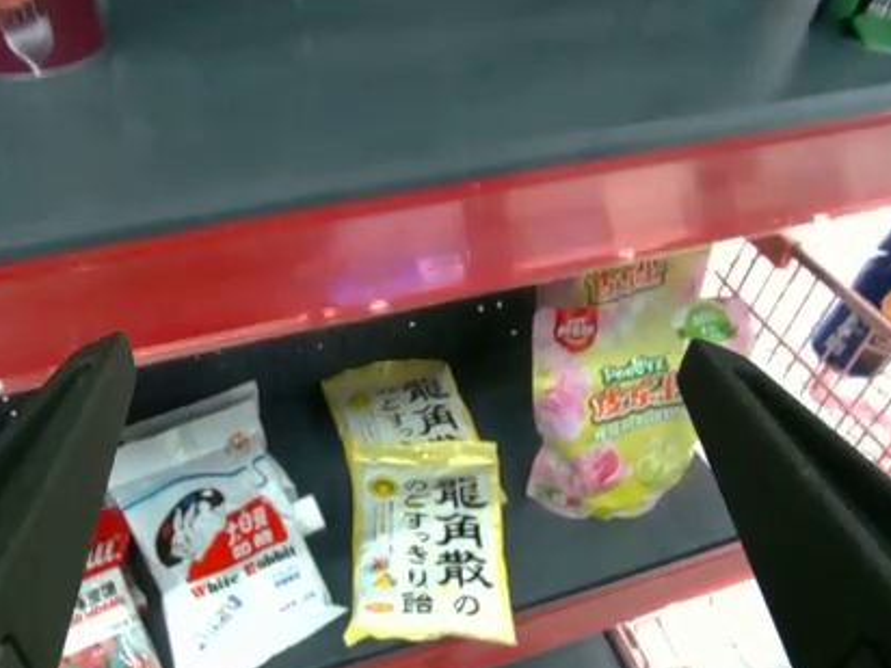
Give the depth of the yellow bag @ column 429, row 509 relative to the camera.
Roughly 61.7 centimetres.
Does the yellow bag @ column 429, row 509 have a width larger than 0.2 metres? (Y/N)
N
